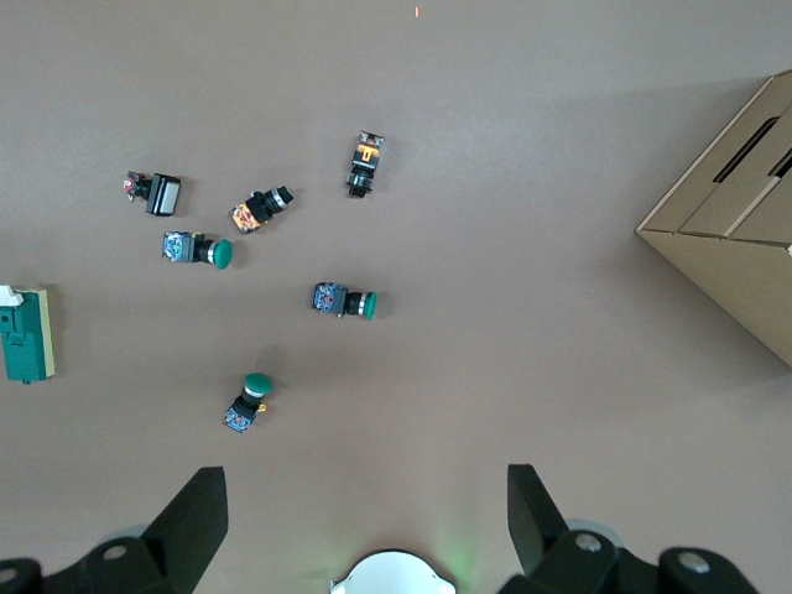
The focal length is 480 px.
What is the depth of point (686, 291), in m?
0.637
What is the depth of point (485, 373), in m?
0.659
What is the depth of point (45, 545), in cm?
71.3
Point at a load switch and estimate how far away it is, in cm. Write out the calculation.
Pixel: (24, 334)
Endpoints: (21, 289), (31, 383)
Span in pixels = sqrt((31 - 21)^2 + (383 - 289)^2) = 95 px
Actual span: about 12.5 cm
Distance = focal length * actual span / span in pixels = 480 * 12.5 / 95 = 63.2 cm
